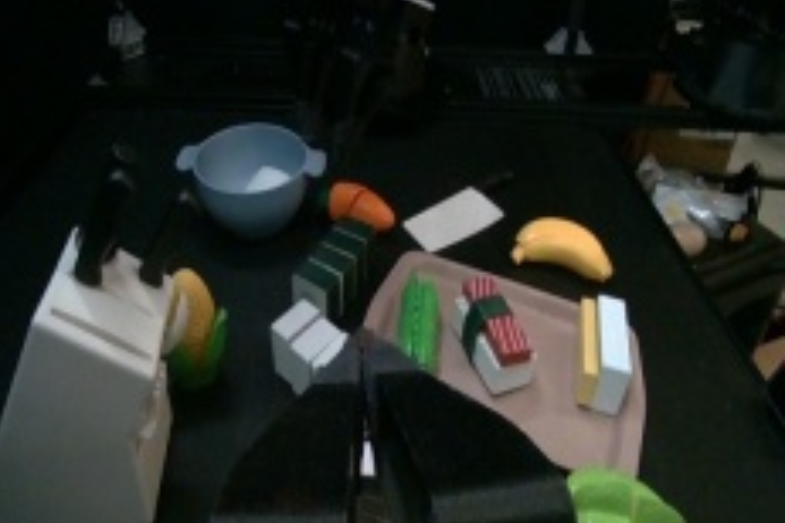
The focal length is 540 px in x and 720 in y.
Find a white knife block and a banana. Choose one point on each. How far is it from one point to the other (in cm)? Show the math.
White knife block: at (83, 436), depth ≈ 29.0 cm
Banana: at (565, 242), depth ≈ 48.0 cm
Difference across the image ≈ 35.2 cm
Depth difference = 48.0 - 29.0 = 19.0 cm
Total distance = √(difference across the image² + depth difference²) = √(35.2² + 19.0²) = 40.0 cm
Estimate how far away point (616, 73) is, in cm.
80.0
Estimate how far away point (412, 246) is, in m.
0.512
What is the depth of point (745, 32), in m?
0.701
